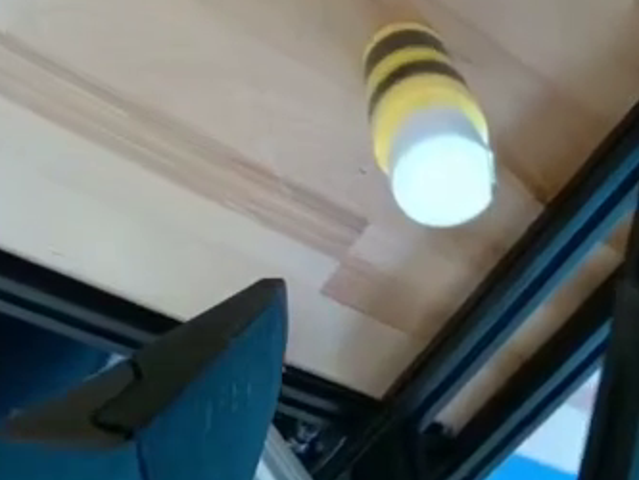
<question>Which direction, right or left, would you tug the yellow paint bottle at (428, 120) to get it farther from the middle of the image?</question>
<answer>right</answer>
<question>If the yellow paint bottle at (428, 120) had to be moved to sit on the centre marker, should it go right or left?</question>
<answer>left</answer>
